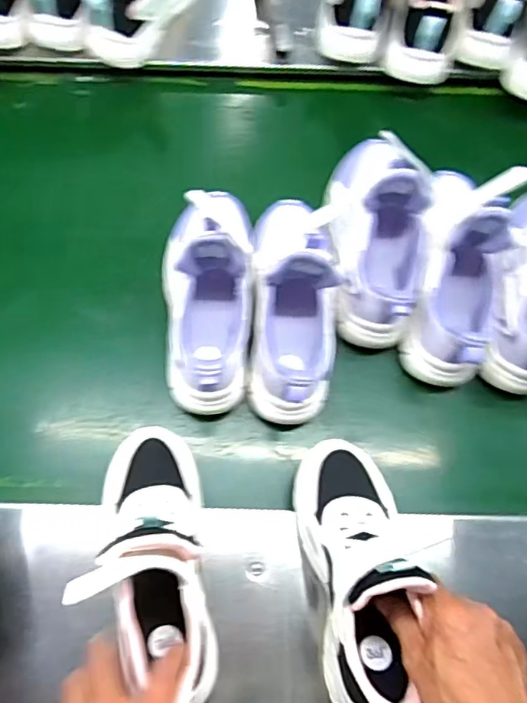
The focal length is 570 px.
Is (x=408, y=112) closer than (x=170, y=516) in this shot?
No

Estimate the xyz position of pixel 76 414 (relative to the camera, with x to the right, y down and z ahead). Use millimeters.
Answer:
(-207, 69, 617)

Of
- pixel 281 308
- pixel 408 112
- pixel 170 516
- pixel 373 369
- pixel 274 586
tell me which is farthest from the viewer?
pixel 408 112

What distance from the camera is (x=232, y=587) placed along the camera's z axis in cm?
54.2

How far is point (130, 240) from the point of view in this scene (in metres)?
0.684

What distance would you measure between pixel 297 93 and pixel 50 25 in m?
0.329

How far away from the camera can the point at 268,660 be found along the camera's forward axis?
525 mm

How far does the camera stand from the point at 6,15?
705 millimetres

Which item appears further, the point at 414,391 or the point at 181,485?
the point at 414,391

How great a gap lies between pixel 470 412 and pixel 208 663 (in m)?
0.398

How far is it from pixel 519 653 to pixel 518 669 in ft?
0.044

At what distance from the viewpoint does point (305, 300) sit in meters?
0.603

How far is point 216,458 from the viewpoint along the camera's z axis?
0.598m

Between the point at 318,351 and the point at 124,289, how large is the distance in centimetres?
24.0

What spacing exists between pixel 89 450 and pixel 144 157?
0.384 meters

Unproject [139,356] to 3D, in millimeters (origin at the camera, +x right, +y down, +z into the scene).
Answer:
(-140, 6, 639)

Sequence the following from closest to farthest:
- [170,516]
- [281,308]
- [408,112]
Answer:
[170,516] < [281,308] < [408,112]

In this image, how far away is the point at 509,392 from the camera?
0.661 meters

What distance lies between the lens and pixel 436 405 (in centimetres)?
67.5

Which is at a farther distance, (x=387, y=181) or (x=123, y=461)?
(x=387, y=181)

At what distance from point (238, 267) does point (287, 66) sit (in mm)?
375

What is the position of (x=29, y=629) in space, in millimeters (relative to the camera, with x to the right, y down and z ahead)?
(-221, 263, 521)

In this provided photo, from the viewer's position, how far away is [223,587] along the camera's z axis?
542mm
